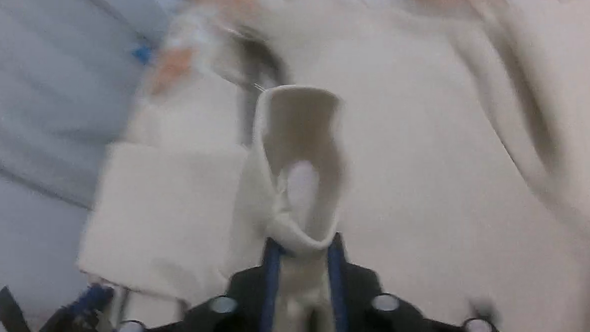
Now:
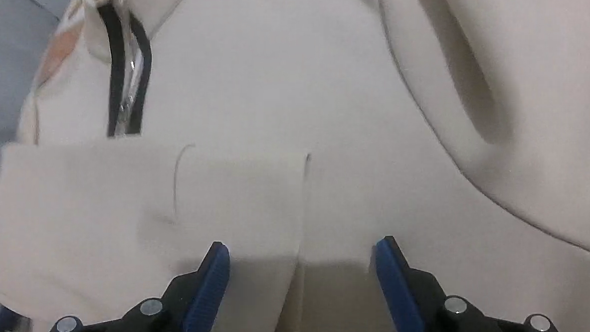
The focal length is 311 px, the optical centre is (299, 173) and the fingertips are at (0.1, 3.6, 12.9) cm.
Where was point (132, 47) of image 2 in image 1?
[271, 76]
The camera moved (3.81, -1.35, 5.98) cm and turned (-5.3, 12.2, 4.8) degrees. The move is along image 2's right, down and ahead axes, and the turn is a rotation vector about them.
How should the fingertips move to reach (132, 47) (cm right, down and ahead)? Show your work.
Match in image 1: (271, 76)
Lens distortion: too large to triangulate
Depth by eye ≈ 21.0 cm
Right of the camera ≈ -13.6 cm
Down from the camera ≈ -10.2 cm
Offset = (right, down, depth) - fingertips = (-13.6, -10.2, 21.0) - (0.1, 3.6, 12.9) = (-13.7, -13.8, 8.1) cm
Would the fingertips close on that exact spot? no
